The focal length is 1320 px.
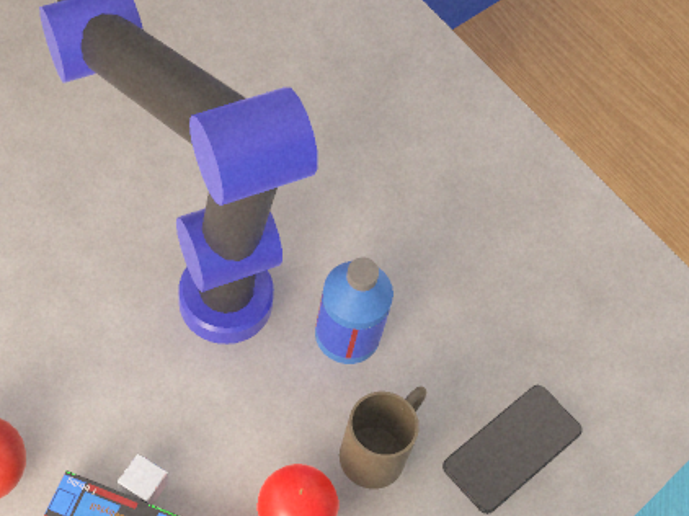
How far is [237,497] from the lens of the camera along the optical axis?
1.291 m

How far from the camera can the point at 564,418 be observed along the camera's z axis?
1.358m

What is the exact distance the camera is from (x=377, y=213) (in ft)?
4.789

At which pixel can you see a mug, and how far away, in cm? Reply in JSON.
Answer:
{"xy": [381, 435], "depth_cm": 133.3}

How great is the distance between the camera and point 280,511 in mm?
1222

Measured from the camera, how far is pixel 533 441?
52.85 inches

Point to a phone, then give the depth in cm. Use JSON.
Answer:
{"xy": [511, 449], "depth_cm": 133.6}

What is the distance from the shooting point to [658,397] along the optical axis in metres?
1.389
